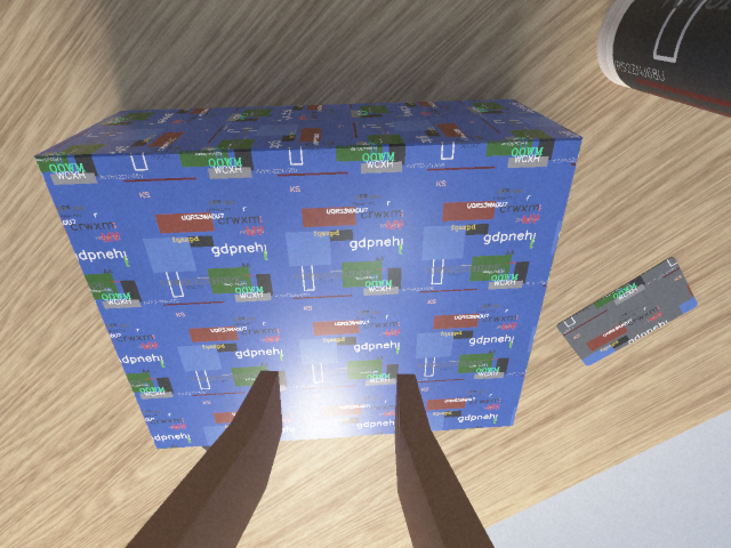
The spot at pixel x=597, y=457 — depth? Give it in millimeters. Somewhere near 399 mm.
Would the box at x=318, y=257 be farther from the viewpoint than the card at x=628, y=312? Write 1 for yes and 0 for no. 0
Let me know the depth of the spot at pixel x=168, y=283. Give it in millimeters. The depth is 185 mm.
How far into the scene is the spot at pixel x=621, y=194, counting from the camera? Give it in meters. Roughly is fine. Approximately 0.26 m.
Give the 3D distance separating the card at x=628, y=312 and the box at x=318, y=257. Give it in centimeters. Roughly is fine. approx 24 cm
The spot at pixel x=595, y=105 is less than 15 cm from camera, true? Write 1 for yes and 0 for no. 0
